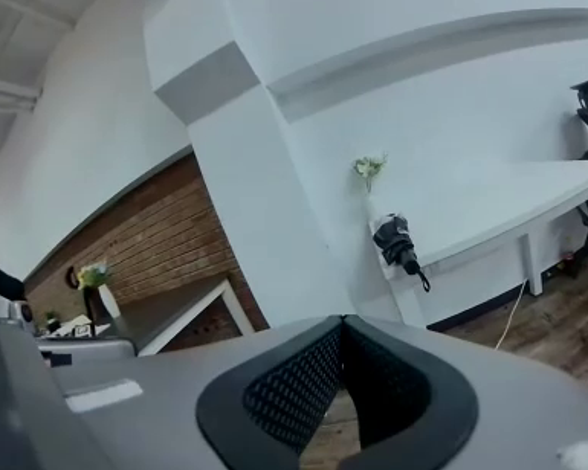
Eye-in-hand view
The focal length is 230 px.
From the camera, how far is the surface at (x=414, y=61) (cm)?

~78.7 centimeters

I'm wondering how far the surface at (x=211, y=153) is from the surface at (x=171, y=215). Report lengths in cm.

~57.8 centimeters

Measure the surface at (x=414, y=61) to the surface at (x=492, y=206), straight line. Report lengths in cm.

~79.7 centimeters

